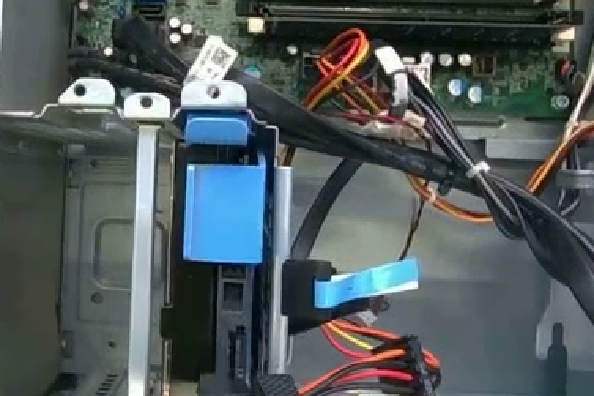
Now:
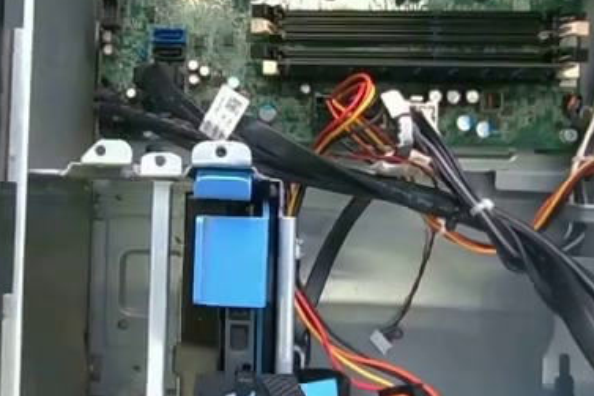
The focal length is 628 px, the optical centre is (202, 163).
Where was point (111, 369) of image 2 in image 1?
[84, 346]
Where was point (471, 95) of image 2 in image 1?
[464, 58]
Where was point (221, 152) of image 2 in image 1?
[213, 92]
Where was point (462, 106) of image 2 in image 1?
[454, 70]
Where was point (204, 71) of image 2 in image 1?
[186, 29]
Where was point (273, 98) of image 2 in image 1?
[258, 60]
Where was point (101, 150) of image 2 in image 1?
[81, 90]
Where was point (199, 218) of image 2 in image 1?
[190, 166]
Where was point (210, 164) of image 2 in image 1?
[201, 107]
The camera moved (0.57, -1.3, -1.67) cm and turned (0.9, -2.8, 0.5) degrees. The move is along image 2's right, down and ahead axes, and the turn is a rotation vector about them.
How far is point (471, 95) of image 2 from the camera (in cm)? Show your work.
Same point in image 1: (464, 58)
Lens distortion: small
Without the rotation = (464, 58) rotated by (-0.9, 2.8, -0.5) degrees = (499, 63)
Shift in y = 63 - 95 = -32 px
Pixels from centre = 63 - 163 = -100 px
Depth = (focal length * move down - pixels from centre * move ahead) / shift = (628 * (-1.3) - (-100) * (-1.67)) / (-32) = (-816.4 - 167) / (-32) = -983.4 / (-32) = 30.7 cm
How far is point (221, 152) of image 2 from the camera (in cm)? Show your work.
Same point in image 1: (213, 92)
Lens distortion: small
Without the rotation = (213, 92) rotated by (-0.9, 2.8, -0.5) degrees = (243, 102)
Shift in y = 102 - 152 = -50 px
Pixels from centre = 102 - 163 = -61 px
Depth = (focal length * move down - pixels from centre * move ahead) / shift = (628 * (-1.3) - (-61) * (-1.67)) / (-50) = (-816.4 - 101.87) / (-50) = -918.27 / (-50) = 18.4 cm
